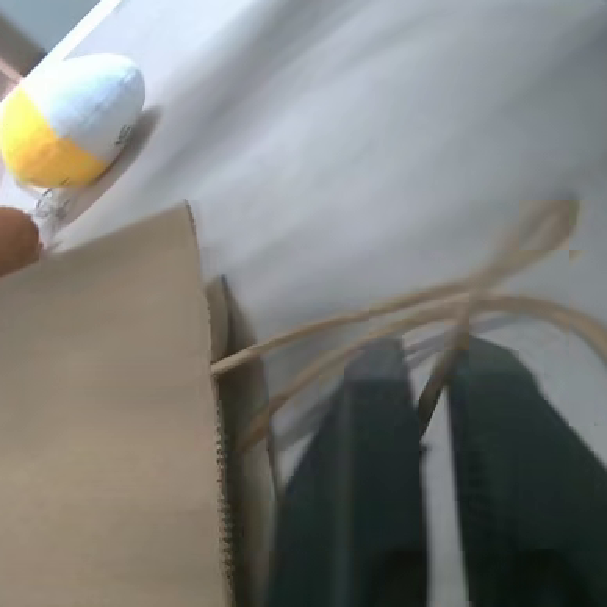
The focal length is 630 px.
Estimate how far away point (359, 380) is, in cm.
8.3
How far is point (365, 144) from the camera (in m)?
0.217
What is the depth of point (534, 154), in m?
0.167
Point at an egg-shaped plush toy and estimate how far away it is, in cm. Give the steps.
Location: (68, 121)
Edges: (0, 121), (135, 121)
Span in pixels = 135 − 0 = 135 px
Physical span ≈ 7.3 cm
Depth = focal length × physical span ÷ span in pixels = 630 × 7.3 ÷ 135 = 34.1 cm
